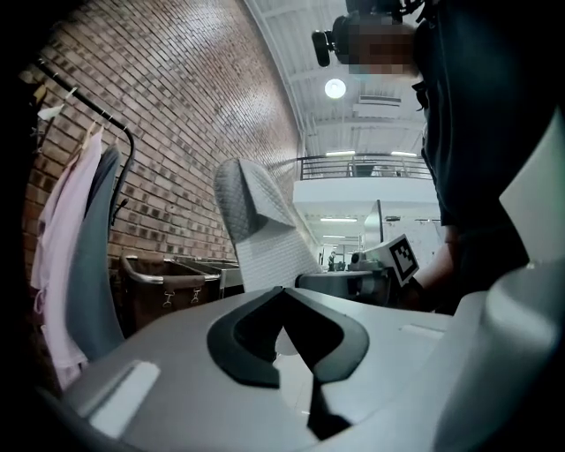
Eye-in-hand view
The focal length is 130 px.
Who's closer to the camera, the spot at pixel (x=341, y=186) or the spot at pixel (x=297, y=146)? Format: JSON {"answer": "spot at pixel (x=341, y=186)"}
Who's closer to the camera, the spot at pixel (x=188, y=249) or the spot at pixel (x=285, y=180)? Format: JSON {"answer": "spot at pixel (x=188, y=249)"}
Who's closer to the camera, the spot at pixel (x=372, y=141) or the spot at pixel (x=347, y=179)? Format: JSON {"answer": "spot at pixel (x=347, y=179)"}
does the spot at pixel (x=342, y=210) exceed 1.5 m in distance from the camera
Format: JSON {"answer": true}
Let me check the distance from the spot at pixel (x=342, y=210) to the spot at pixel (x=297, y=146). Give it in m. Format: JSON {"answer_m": 2.56}
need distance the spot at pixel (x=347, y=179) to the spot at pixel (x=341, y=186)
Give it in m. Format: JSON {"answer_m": 0.26}
